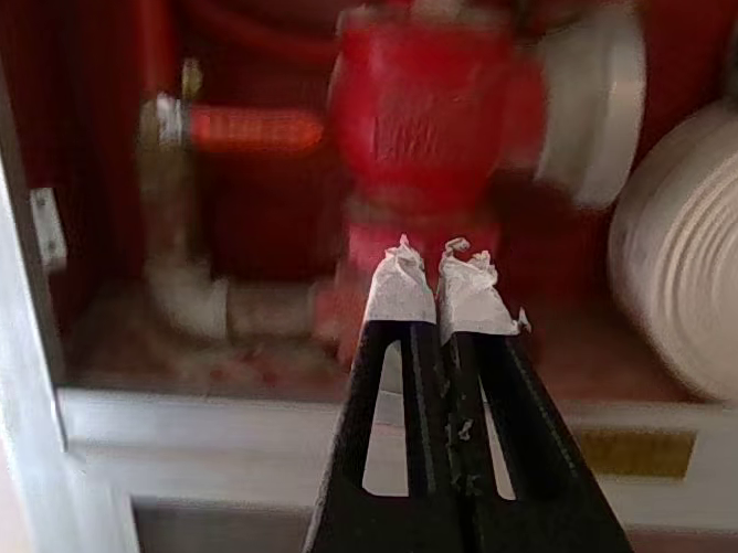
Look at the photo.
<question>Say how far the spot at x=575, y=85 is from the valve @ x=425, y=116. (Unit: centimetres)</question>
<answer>approximately 7.7 centimetres</answer>
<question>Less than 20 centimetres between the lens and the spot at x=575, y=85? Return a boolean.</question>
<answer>false</answer>
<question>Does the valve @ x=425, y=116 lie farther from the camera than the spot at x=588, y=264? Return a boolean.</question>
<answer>false</answer>
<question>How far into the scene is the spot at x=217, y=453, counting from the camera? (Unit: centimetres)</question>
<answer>approximately 41.2 centimetres</answer>
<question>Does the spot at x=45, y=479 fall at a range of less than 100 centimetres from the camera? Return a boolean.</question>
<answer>true</answer>
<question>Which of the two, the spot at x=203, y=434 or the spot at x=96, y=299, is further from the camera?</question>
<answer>the spot at x=96, y=299</answer>
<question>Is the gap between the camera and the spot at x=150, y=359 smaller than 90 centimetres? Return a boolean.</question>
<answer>true</answer>
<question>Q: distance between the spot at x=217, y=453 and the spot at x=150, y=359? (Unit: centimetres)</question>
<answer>approximately 7.9 centimetres</answer>
